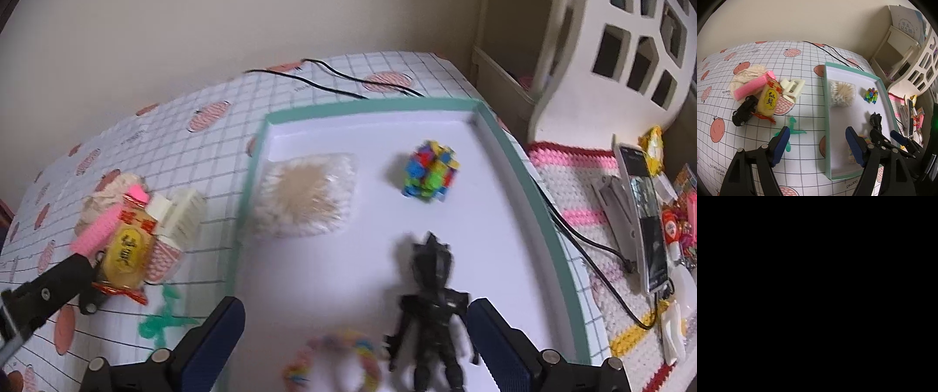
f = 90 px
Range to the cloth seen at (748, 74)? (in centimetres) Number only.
17
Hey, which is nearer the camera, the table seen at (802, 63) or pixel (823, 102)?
pixel (823, 102)
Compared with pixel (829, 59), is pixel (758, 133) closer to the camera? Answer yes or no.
Yes.
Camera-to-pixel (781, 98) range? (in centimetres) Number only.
20
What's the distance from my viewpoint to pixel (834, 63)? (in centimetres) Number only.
26
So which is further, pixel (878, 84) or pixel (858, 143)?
pixel (878, 84)
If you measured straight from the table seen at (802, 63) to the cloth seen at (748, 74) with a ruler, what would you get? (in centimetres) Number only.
17
